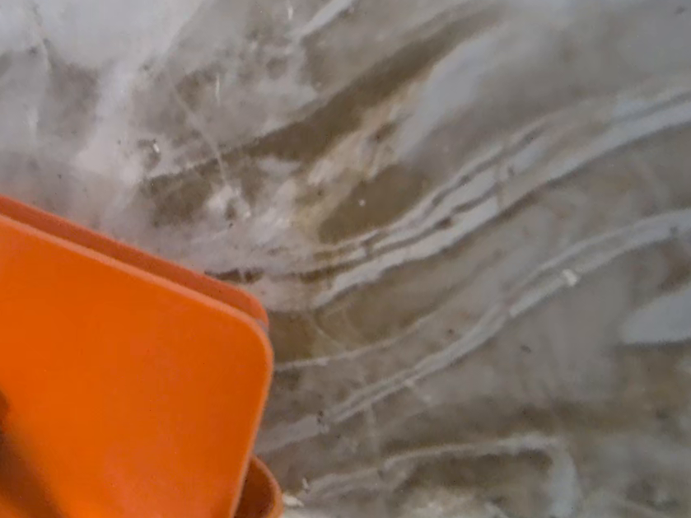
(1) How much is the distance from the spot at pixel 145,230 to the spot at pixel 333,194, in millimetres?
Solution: Approximately 38 mm.
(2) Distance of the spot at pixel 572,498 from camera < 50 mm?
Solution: No.
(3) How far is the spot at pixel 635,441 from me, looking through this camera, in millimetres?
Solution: Approximately 109 mm.
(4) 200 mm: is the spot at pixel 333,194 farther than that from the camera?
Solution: No.
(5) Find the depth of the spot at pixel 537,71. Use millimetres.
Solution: Approximately 101 mm.
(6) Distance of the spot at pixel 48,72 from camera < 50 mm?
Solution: No.
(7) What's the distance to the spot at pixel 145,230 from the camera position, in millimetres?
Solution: Approximately 108 mm.
